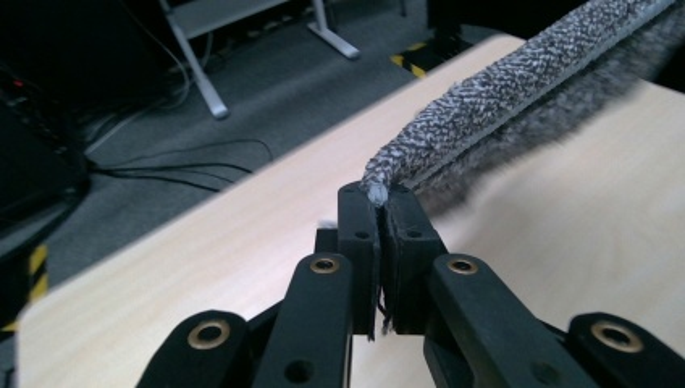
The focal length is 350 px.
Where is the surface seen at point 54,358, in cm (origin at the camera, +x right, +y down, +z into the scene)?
(-28.6, 16.2, 34.5)

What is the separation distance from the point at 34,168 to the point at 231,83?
0.99m

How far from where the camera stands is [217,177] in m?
1.49

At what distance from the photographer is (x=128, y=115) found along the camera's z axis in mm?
1910

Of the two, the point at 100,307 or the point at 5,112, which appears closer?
the point at 100,307

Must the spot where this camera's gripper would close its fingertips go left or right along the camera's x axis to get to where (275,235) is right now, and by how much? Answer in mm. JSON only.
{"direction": "left", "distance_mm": 86}

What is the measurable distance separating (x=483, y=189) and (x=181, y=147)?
1572 mm

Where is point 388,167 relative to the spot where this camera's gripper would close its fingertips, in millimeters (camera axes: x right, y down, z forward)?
(6, -16, 4)

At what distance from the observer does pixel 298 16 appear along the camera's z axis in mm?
2393

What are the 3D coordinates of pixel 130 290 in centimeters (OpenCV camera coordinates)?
(-23.3, 10.5, 38.1)

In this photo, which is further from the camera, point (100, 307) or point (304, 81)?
point (304, 81)

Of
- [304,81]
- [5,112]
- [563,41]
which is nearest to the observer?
[563,41]

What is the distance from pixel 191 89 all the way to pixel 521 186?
6.576ft

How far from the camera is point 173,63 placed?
1904 millimetres

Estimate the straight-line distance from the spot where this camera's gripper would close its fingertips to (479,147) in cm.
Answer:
6.2

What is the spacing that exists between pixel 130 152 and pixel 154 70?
414mm

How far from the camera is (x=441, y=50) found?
1811 millimetres

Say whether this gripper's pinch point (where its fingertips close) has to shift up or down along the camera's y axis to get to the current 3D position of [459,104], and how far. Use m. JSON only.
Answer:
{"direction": "up", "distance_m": 0.042}

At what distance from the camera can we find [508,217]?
0.37 metres

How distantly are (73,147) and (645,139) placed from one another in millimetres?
2003

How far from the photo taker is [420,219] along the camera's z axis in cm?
8.7

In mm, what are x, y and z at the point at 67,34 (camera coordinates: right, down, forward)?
(-1120, -648, 1414)

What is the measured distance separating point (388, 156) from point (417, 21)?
89.64 inches

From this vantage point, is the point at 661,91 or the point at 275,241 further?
the point at 661,91

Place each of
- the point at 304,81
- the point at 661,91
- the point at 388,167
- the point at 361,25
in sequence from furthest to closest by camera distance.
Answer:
the point at 361,25 → the point at 304,81 → the point at 661,91 → the point at 388,167

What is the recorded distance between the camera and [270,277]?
36.5 centimetres

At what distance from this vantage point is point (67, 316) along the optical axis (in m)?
0.37
